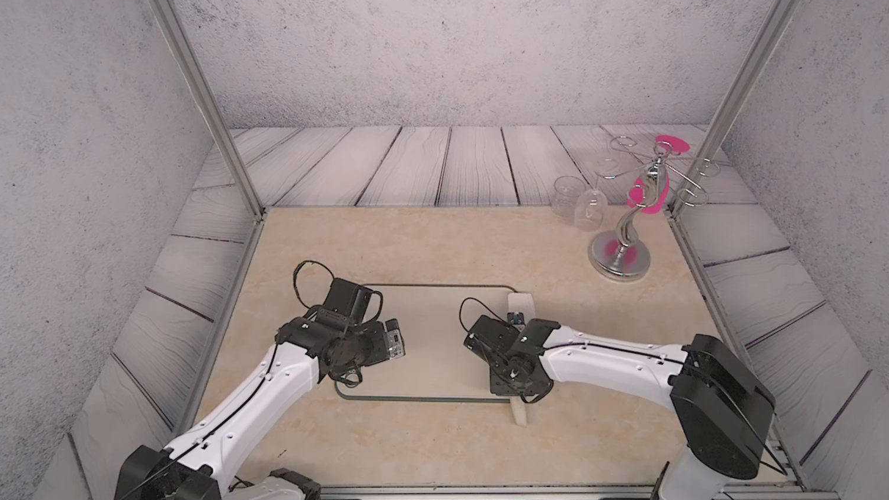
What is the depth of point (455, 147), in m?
1.130
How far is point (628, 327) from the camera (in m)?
1.019
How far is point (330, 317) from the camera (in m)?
0.648
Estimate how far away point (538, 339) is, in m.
0.625
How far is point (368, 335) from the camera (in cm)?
75.9
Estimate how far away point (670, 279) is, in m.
1.082
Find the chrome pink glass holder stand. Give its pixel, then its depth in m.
(613, 256), 1.118 m
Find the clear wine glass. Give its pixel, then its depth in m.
(590, 206), 1.032 m
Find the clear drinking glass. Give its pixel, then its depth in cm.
(565, 188), 121.9 cm
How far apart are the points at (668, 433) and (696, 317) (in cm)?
30.4
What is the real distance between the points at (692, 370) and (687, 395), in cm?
5.5
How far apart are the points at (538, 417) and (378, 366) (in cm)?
34.4
